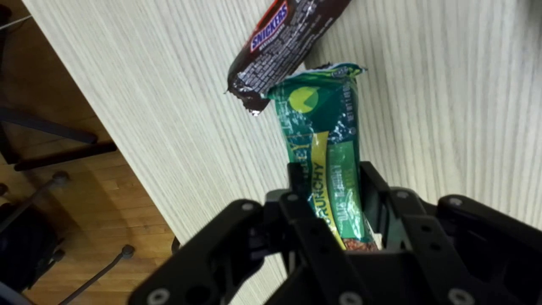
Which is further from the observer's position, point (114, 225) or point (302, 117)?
point (114, 225)

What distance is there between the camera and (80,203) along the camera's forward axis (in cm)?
153.9

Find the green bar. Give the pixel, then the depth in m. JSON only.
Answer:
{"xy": [323, 148], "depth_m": 0.148}

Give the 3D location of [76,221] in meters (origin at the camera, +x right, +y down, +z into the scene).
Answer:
(-1.040, 0.382, 1.632)

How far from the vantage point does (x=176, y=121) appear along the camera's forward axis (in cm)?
24.3

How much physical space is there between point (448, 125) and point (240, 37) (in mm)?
145

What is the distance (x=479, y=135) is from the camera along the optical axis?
0.200 meters

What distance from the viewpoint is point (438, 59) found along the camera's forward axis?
0.592 ft

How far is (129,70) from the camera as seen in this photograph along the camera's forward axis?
228 mm

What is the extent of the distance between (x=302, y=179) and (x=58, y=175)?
5.403 feet

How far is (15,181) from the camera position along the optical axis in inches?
61.67

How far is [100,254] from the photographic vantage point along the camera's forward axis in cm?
175.3

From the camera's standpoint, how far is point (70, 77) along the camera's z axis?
44.76 inches

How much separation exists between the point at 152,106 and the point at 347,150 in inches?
6.41

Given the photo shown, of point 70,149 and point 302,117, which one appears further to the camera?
point 70,149

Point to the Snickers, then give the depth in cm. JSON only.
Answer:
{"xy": [281, 47], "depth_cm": 16.5}

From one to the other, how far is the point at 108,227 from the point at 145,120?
5.255ft

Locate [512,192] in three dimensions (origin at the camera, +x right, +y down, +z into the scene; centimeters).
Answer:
(16.7, 3.0, 21.6)

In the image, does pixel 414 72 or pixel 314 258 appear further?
pixel 414 72
